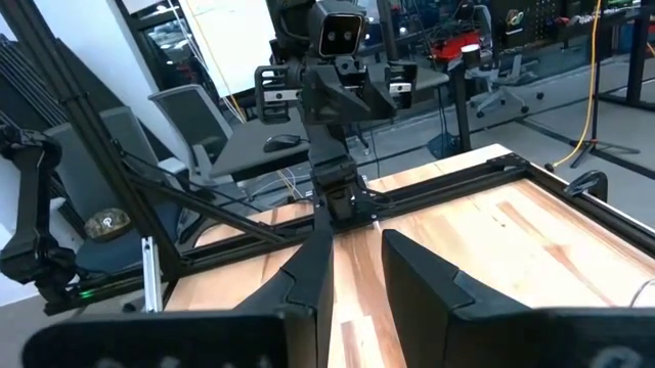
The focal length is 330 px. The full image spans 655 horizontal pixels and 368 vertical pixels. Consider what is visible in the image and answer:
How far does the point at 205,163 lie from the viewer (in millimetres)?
2168

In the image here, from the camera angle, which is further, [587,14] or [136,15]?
[136,15]

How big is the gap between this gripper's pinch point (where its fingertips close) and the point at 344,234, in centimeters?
54.4

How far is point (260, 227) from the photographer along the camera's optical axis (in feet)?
2.128

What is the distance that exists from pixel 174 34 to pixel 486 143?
9.931 ft

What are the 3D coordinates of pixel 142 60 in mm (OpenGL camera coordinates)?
(-1817, 1168, -3121)

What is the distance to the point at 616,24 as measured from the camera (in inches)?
83.31

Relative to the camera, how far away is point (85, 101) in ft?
1.725

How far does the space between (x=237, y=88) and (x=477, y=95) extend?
243.8 centimetres

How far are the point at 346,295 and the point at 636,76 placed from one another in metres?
3.364

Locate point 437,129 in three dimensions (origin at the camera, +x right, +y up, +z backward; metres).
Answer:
(1.039, 0.544, -3.318)

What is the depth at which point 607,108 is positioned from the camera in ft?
9.040

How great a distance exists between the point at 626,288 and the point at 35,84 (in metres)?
3.144

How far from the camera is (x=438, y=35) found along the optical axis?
8.405 feet

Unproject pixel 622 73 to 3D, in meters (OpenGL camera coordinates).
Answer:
(2.847, 1.090, -3.234)

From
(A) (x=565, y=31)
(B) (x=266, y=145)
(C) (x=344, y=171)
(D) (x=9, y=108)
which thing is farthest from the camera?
(D) (x=9, y=108)

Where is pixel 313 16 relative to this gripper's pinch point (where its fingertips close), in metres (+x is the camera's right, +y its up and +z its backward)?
(-0.032, 0.197, -0.244)

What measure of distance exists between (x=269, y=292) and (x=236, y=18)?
318.4 cm

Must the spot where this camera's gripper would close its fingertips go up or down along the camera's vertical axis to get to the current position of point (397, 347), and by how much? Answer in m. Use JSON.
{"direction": "down", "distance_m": 0.182}

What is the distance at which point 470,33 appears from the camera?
235.4cm

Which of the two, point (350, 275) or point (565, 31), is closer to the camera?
point (350, 275)

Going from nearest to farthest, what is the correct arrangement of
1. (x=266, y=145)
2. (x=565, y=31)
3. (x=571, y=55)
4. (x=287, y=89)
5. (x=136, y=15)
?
(x=287, y=89), (x=266, y=145), (x=565, y=31), (x=136, y=15), (x=571, y=55)

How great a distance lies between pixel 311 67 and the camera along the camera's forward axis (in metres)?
0.318

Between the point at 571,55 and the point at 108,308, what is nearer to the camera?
the point at 108,308

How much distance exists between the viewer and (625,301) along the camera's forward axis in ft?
1.233

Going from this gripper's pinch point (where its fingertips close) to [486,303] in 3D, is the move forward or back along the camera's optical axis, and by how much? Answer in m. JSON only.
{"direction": "back", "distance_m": 0.049}

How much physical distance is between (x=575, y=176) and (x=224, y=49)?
282.0 cm
